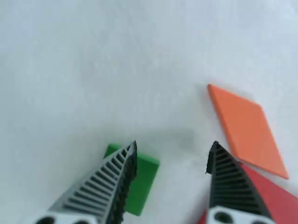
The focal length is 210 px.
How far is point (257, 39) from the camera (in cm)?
14.0
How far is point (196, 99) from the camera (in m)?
0.14
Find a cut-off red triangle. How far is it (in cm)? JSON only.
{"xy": [279, 195], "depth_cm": 12.7}
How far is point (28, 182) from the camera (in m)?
0.14
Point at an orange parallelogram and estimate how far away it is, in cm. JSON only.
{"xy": [244, 133], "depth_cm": 13.1}
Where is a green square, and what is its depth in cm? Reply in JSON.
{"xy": [142, 179], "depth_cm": 13.5}
